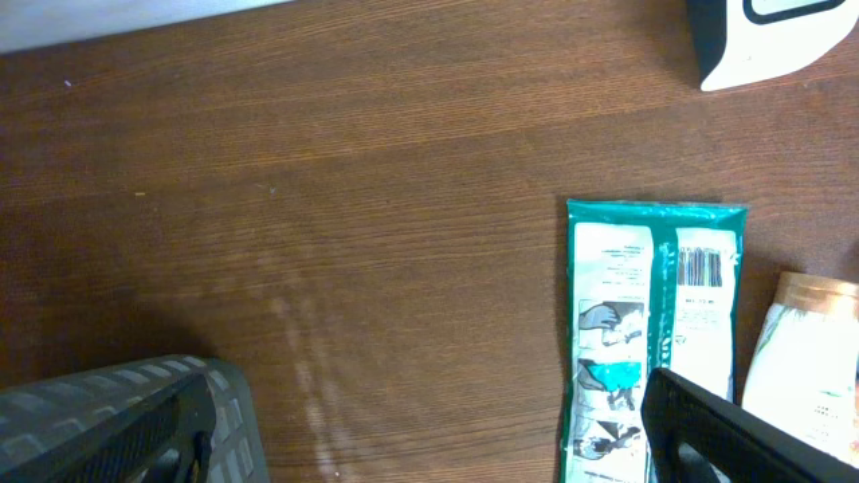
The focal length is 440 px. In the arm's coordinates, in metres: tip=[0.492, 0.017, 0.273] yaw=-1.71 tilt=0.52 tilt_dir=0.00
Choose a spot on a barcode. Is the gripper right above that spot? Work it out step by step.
Barcode: pixel (699, 270)
Spot straight below the gripper: (454, 302)
Offset right in the picture ≈ 0.195 m
Offset up in the picture ≈ 0.029 m
Picture right, in the arm's axes = (cos(yaw), sin(yaw)) = (cos(-1.71), sin(-1.71)) = (-0.139, -0.990)
Picture up, in the arm's axes = (-sin(yaw), cos(yaw)) = (0.990, -0.139)
Move = offset right × picture right + offset up × picture up = 0.195 × (-0.139, -0.990) + 0.029 × (0.990, -0.139) = (0.002, -0.197) m
Target = tip + move = (0.492, 0.017) + (0.002, -0.197) = (0.494, -0.180) m
Length of the move = √(0.002² + (-0.197)²) = 0.197 m
Lined up (within 0.02 m)? 0.197 ≥ 0.02, so no
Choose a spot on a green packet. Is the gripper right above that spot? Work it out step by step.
Green packet: pixel (654, 250)
Spot straight below the gripper: (454, 302)
Offset right in the picture ≈ 0.159 m
Offset up in the picture ≈ 0.045 m
Picture right, in the arm's axes = (cos(yaw), sin(yaw)) = (cos(-1.71), sin(-1.71)) = (-0.139, -0.990)
Picture up, in the arm's axes = (-sin(yaw), cos(yaw)) = (0.990, -0.139)
Move = offset right × picture right + offset up × picture up = 0.159 × (-0.139, -0.990) + 0.045 × (0.990, -0.139) = (0.022, -0.164) m
Target = tip + move = (0.492, 0.017) + (0.022, -0.164) = (0.514, -0.147) m
Length of the move = √(0.022² + (-0.164)²) = 0.165 m
Lined up (within 0.02 m)? 0.165 ≥ 0.02, so no
